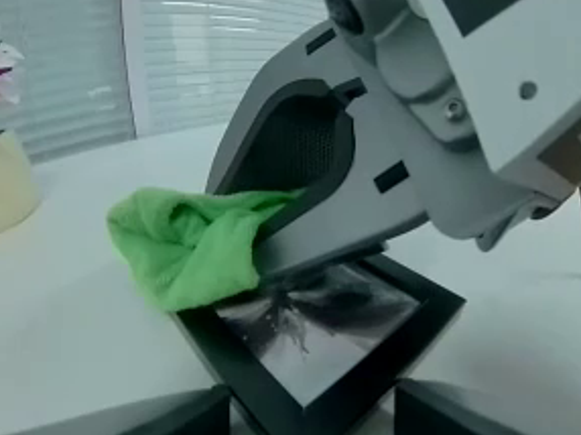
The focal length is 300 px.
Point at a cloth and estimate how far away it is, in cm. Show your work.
Pixel: (189, 240)
Edge pixels: (203, 308), (205, 194)
Span in the image = sqrt((205 - 203)^2 + (308 - 194)^2) = 114 px
True span: about 5.1 cm
Distance = focal length * true span / span in the image = 300 * 5.1 / 114 = 13.4 cm
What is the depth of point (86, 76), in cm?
38.4
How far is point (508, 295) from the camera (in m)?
0.160
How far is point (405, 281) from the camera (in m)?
0.155
